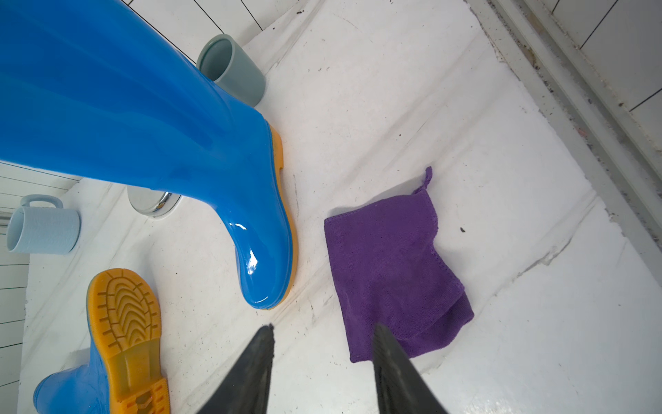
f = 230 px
The planar move that aligns the end effector with the grey cup located at column 240, row 76 is 12 centimeters left and 9 centimeters up.
For the fingertips to be even with the grey cup located at column 240, row 76, the arm must advance 31 centimeters.
For the jaws to point directly at the boot located at column 120, row 384, the camera frame direction is down.
The camera is separated from the small dark-purple fabric cloth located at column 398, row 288 by 23 centimeters.
The left/right displacement of the small dark-purple fabric cloth relative to the tool tip is 7 centimeters right.
I need to move sideways to line up with the boot located at column 120, row 384, and the move is 27 centimeters left.
